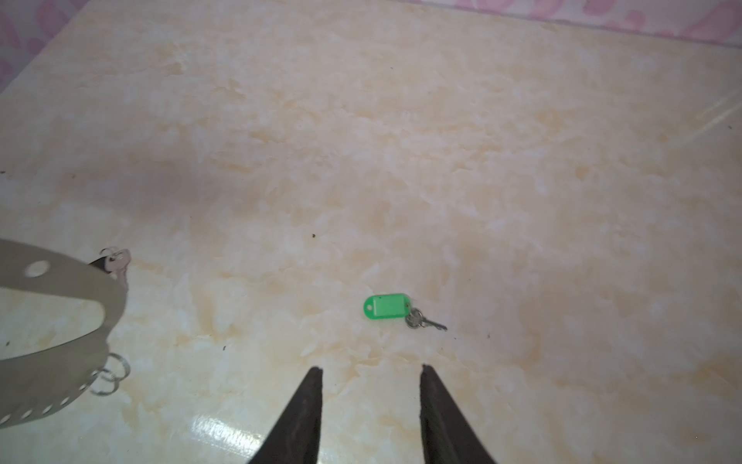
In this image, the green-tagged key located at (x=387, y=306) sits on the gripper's right.
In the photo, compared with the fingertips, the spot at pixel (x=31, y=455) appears lower.
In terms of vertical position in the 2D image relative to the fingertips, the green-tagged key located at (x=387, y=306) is further up.
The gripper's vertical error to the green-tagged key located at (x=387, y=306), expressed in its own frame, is 0.094 metres down.
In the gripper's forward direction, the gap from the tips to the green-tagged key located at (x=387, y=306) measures 0.143 metres.
